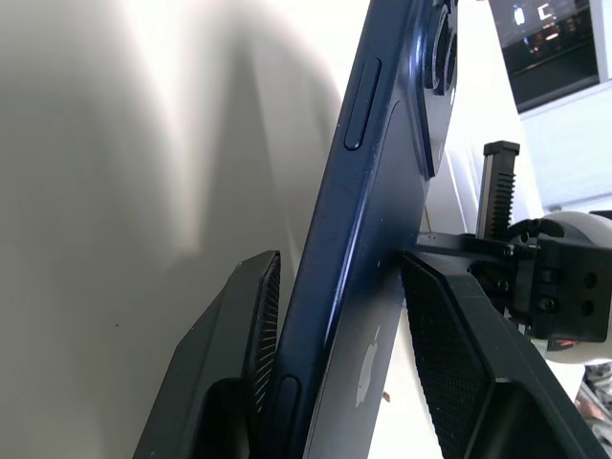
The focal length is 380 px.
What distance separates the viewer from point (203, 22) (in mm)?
125

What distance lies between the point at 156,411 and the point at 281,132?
11.2 cm

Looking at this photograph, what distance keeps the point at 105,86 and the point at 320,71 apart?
109mm

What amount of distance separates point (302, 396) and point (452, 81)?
0.148m

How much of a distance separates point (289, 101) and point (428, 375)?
11.7 cm

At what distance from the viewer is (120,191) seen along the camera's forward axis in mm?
92

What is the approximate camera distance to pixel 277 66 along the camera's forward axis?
6.00 inches

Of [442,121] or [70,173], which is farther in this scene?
[442,121]

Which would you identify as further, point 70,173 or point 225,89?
point 225,89

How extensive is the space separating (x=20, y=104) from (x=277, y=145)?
0.081 metres

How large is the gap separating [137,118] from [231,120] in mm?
34

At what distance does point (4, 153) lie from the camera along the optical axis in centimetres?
7.6

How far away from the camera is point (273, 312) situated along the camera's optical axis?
8.9 cm

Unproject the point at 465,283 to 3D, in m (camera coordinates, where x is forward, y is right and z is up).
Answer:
(0.078, 0.033, -0.011)

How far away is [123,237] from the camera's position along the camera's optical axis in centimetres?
9.0

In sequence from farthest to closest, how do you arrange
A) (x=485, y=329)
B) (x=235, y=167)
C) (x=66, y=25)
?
(x=235, y=167)
(x=66, y=25)
(x=485, y=329)

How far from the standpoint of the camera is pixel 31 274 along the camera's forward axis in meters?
0.075

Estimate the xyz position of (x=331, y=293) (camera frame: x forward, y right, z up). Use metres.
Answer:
(0.074, 0.005, -0.012)

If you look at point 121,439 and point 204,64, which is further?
point 204,64

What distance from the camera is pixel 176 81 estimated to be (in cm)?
11.1

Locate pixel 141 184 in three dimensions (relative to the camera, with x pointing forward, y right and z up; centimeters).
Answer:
(9.6, -4.2, 1.2)

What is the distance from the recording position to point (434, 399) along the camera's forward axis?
0.078m

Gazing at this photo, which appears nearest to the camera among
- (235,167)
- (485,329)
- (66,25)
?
(485,329)
